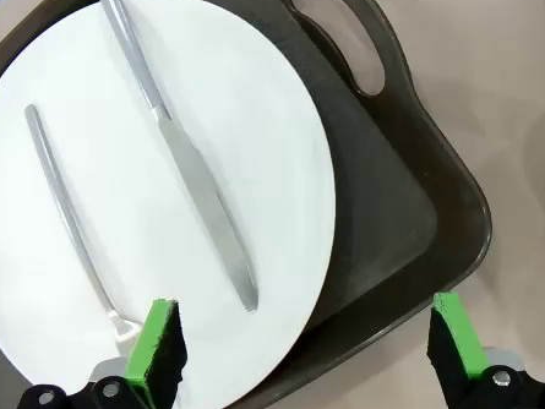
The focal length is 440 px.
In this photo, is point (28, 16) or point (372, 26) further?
point (28, 16)

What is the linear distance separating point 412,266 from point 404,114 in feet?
0.258

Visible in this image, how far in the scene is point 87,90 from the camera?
9.99 inches

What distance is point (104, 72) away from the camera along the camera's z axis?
0.251 metres

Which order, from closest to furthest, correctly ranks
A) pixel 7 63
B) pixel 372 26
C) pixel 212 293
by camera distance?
pixel 372 26, pixel 212 293, pixel 7 63

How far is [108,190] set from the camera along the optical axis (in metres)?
0.248

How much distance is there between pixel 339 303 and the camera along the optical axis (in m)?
0.231

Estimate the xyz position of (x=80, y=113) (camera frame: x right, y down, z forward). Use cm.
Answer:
(-12.0, -5.5, 25.5)

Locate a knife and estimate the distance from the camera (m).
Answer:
[173, 141], 0.238 m

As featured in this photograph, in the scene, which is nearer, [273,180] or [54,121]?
[273,180]

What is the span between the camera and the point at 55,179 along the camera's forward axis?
0.253 meters

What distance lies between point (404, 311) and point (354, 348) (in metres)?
0.029

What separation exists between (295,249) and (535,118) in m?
0.156

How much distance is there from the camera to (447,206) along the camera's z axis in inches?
8.52

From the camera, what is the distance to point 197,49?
0.236m

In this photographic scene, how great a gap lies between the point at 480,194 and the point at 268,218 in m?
0.106

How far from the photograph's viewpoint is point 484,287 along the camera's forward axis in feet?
0.724

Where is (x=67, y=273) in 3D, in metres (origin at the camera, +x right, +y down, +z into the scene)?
(-0.124, 0.043, 0.249)
